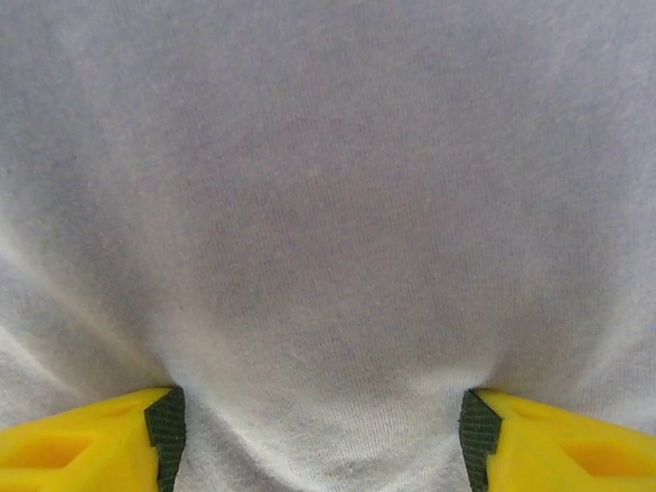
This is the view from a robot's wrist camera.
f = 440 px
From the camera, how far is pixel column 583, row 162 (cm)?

Approx. 7.5 cm

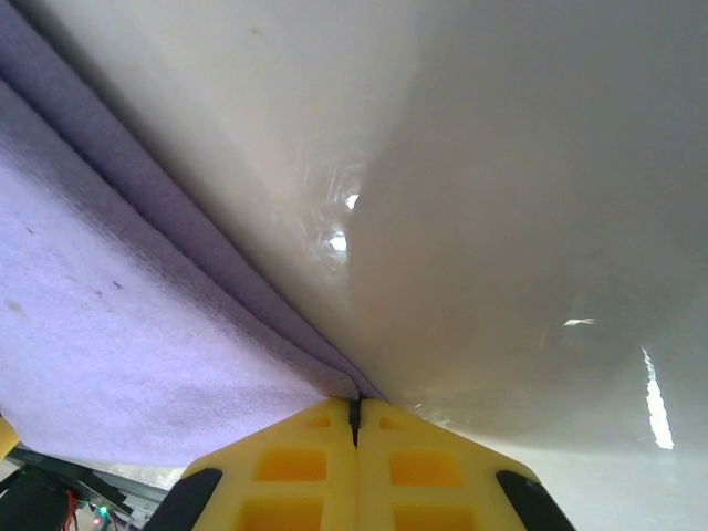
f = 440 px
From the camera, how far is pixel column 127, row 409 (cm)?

Approx. 14.9 cm

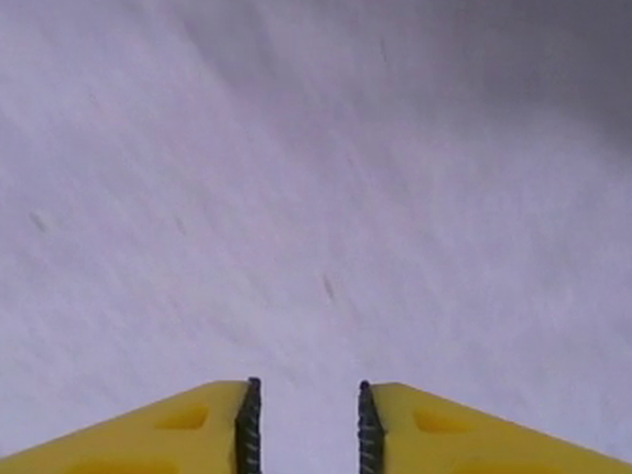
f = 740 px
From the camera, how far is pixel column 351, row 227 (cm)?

Approx. 15.2 cm

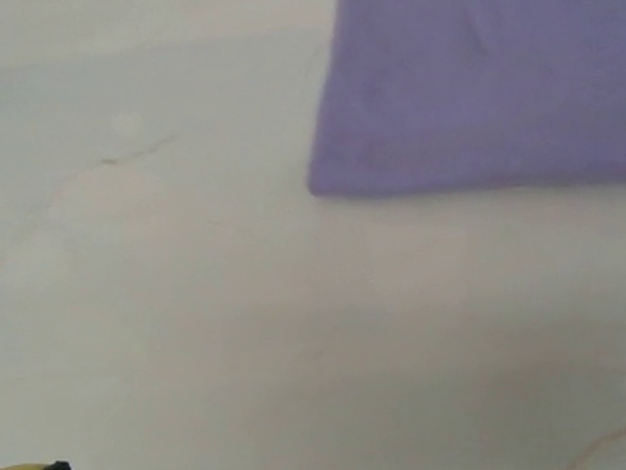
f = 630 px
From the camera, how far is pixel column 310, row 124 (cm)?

Approx. 32.7 cm

